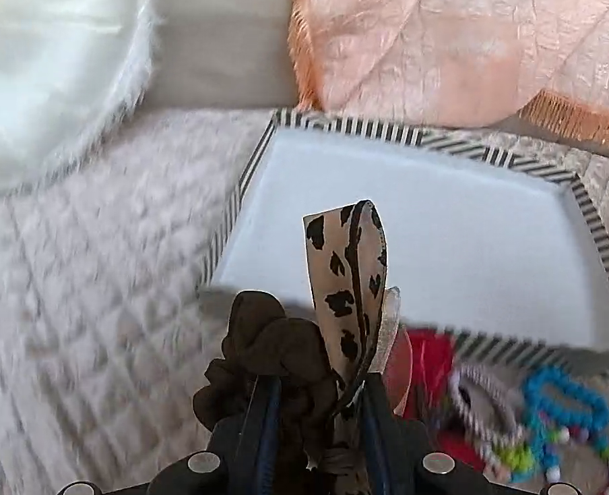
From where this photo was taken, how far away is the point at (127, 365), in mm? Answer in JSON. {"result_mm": 252}
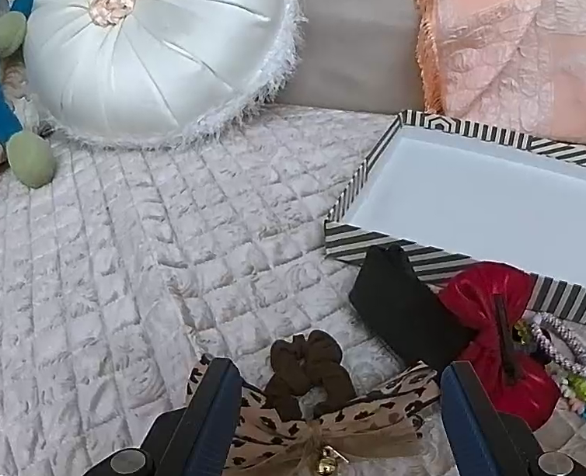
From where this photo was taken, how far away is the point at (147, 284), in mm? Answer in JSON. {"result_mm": 367}
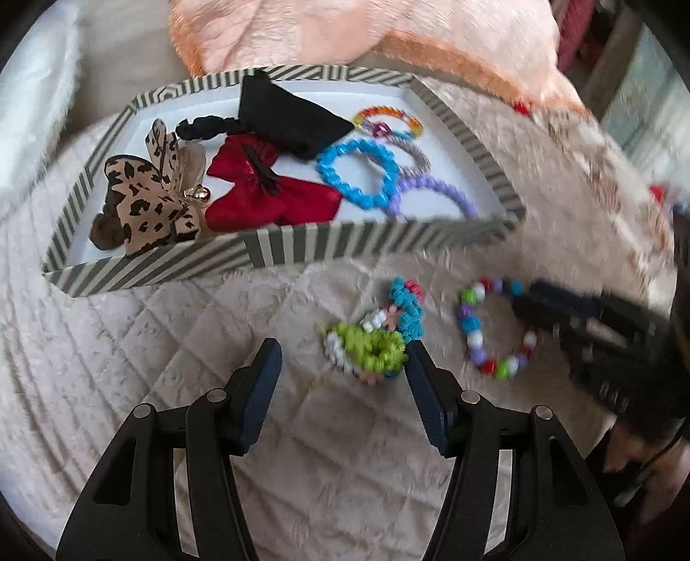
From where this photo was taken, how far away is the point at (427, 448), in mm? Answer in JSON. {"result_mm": 110}
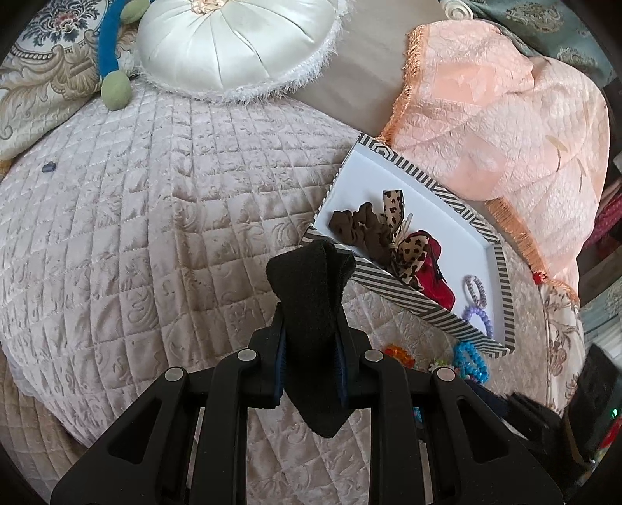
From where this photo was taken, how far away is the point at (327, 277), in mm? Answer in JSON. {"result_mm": 98}
